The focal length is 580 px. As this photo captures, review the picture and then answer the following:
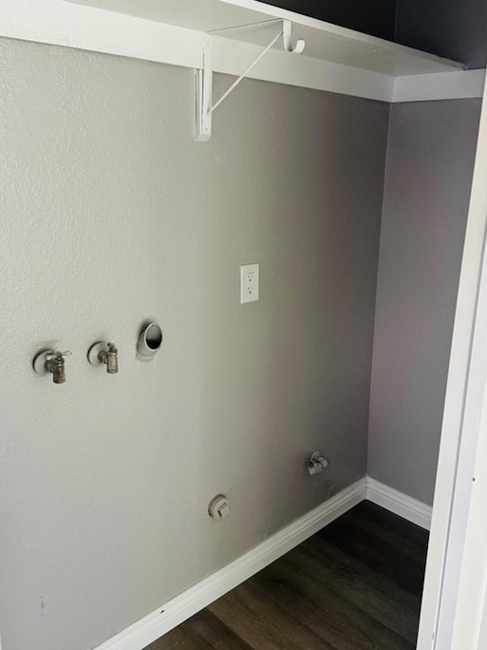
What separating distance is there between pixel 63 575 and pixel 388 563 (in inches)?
46.9

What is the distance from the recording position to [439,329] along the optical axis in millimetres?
2147

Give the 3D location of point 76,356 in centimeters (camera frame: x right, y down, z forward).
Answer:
(-41, 8, 144)

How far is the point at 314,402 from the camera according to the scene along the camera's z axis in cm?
216

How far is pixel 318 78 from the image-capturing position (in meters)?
1.80

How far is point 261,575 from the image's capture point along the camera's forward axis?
2.10 metres

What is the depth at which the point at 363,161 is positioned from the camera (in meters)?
2.06

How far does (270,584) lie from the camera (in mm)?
2056

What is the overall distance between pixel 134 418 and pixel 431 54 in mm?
1440

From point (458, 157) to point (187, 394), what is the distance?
1.23 m

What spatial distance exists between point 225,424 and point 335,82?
1163mm

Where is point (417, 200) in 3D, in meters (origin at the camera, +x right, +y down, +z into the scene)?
(0.64, -0.46, 2.11)

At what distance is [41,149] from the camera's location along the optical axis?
1.27 m

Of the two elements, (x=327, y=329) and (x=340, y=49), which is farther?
(x=327, y=329)

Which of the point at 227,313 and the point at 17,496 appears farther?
the point at 227,313

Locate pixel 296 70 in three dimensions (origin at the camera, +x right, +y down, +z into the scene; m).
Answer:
(0.16, -0.77, 1.72)

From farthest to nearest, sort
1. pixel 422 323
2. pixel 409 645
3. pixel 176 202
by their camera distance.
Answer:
1. pixel 422 323
2. pixel 409 645
3. pixel 176 202

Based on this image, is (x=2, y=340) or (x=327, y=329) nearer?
(x=2, y=340)

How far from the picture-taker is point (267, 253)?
1.82 meters

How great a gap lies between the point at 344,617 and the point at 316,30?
1746 mm

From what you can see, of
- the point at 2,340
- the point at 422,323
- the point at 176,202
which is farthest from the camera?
the point at 422,323

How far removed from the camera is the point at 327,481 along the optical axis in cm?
234

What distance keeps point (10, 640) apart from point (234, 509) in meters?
0.75
